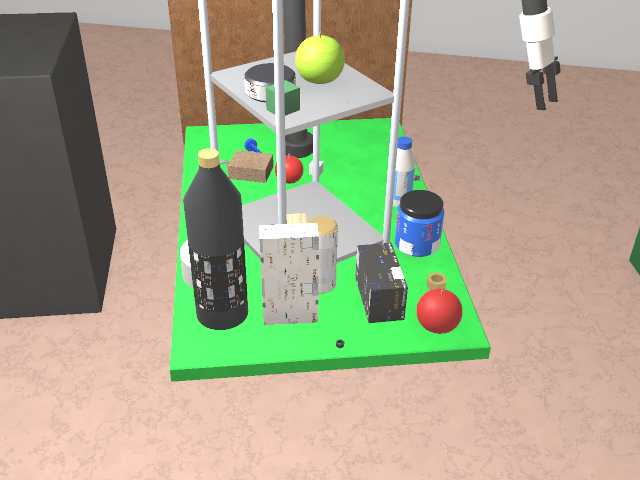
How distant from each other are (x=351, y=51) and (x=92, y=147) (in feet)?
3.83

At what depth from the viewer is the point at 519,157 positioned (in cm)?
340.4

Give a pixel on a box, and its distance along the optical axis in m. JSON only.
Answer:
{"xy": [381, 283], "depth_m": 1.248}

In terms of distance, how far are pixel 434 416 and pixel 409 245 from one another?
965 mm

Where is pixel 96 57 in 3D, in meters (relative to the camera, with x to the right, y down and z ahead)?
(-1.239, -1.012, 4.226)

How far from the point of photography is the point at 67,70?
2.25 m

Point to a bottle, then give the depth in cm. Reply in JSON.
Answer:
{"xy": [404, 169], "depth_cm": 150.5}

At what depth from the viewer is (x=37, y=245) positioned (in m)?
2.36

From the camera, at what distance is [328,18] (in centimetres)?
170.0

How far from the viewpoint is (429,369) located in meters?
2.36

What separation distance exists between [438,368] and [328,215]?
1.03 metres

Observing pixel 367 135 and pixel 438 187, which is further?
pixel 438 187

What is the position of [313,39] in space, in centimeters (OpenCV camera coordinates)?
(-1.1, -33.3, 126.6)

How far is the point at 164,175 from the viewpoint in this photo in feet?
10.67

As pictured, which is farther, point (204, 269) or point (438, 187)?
point (438, 187)

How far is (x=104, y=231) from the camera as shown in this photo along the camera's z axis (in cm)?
268.5

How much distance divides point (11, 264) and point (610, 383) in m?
1.89

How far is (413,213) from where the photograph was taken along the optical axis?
136.9cm

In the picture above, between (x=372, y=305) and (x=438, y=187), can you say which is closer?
(x=372, y=305)
